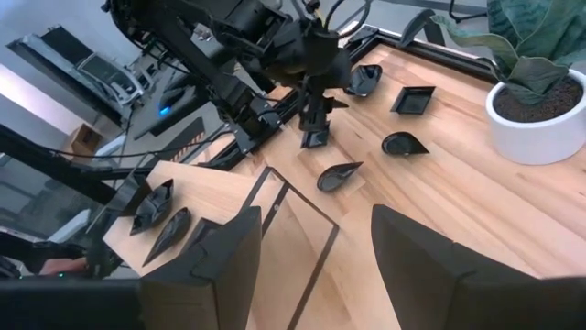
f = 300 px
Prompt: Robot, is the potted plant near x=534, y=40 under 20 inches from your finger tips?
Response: yep

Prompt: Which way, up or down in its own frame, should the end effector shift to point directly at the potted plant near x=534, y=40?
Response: up

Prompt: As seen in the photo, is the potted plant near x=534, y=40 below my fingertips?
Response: nope

